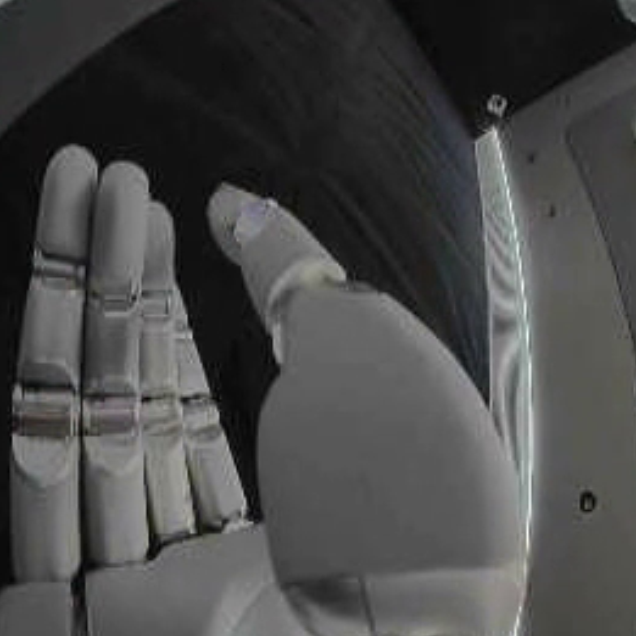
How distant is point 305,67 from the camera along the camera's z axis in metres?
1.194

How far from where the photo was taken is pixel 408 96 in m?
1.918

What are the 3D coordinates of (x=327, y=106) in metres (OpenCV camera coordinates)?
(0.061, -0.683, 1.236)

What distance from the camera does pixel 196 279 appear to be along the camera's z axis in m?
0.594

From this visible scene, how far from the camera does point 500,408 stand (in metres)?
1.746

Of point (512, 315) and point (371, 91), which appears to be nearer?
point (371, 91)

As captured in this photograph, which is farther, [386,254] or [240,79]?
[386,254]

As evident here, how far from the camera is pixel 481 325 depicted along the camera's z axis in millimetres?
1942

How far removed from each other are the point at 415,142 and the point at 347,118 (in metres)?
0.670

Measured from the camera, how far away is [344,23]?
1566 mm

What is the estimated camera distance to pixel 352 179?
123.1 centimetres

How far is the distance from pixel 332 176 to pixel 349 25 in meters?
1.036

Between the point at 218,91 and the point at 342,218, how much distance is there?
0.528m

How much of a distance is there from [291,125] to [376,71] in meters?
0.959

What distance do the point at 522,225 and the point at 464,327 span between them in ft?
3.676

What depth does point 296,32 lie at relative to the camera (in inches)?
47.81

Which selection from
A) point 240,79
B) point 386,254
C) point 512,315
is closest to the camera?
point 240,79

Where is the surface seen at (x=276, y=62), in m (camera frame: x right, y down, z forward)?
(-0.122, -0.757, 1.073)

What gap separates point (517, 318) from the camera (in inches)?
77.17

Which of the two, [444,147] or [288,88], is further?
[444,147]

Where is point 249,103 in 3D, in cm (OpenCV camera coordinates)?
(-19.3, -54.1, 93.2)

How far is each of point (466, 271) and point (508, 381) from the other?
575 mm

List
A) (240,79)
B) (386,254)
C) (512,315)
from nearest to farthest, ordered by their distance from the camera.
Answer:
1. (240,79)
2. (386,254)
3. (512,315)
